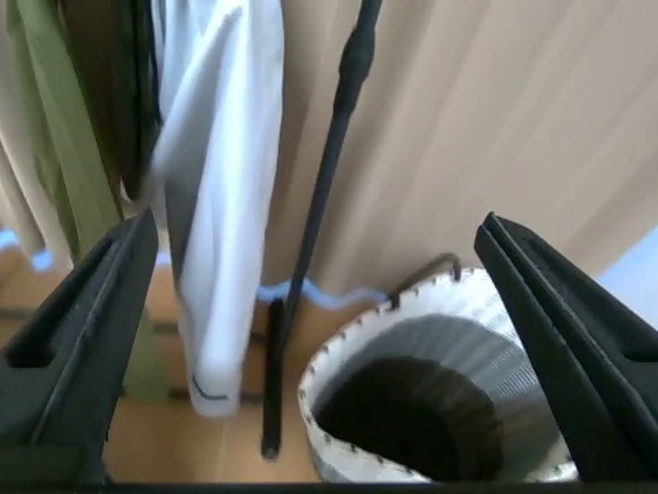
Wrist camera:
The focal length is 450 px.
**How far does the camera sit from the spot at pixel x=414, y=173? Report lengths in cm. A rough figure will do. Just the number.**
92

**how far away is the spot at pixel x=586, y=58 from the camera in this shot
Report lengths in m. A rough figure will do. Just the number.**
0.73

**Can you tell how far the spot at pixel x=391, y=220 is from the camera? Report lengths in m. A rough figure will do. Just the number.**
1.03

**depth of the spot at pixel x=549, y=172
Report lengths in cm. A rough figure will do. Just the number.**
92

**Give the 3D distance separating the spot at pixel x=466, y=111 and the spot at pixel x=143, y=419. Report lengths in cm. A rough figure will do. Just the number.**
89

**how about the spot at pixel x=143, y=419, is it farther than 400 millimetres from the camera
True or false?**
true

